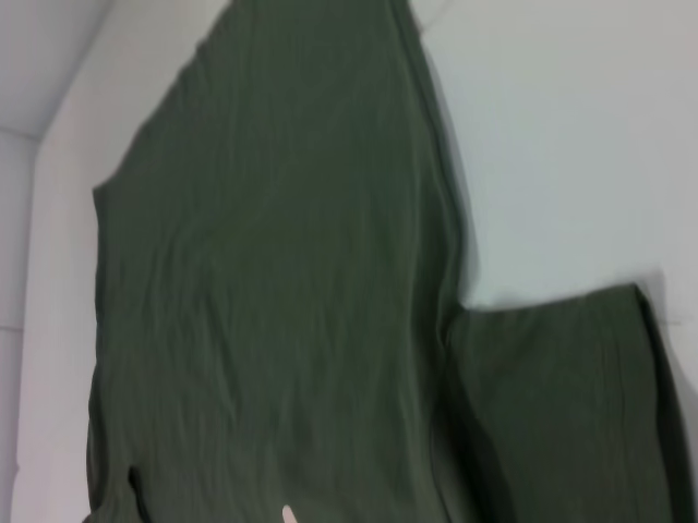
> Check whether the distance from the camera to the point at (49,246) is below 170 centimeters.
Yes
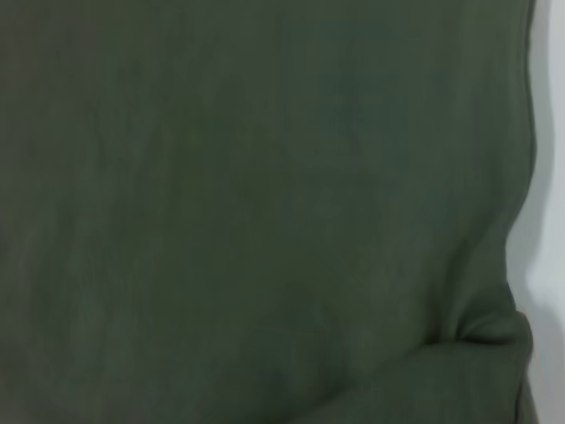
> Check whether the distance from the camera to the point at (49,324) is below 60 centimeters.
Yes
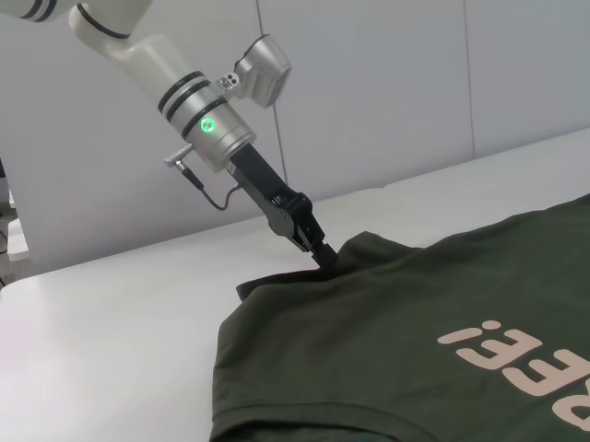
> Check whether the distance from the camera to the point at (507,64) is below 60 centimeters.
No
